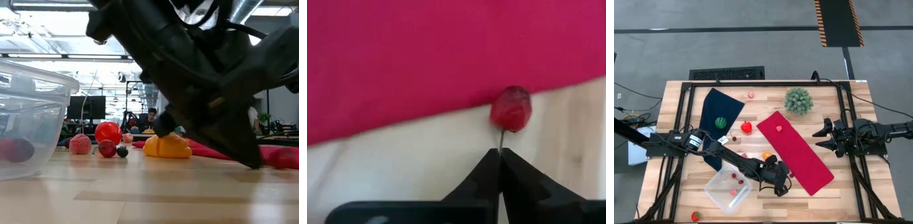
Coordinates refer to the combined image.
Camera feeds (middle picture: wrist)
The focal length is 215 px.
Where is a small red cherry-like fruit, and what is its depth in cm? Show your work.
Pixel: (511, 108)
Edge pixels: (493, 102), (521, 129)
Size in the image = √((521 − 493)² + (129 − 102)²) = 39 px
True size ≈ 1.9 cm
Depth = focal length × true size ÷ size in the image = 215 × 1.9 ÷ 39 = 10.5 cm
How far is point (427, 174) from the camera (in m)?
0.097
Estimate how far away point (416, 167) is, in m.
0.097
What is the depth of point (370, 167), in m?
0.095
